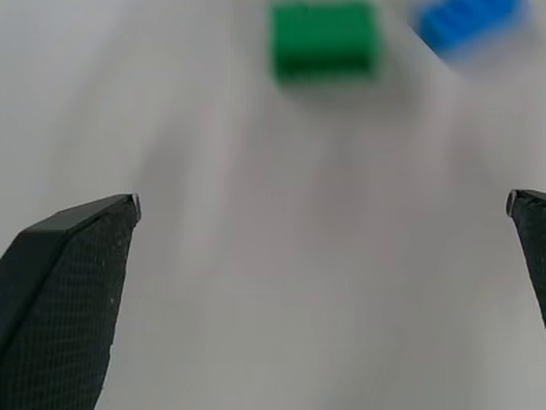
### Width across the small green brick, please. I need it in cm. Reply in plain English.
About 3.3cm across.

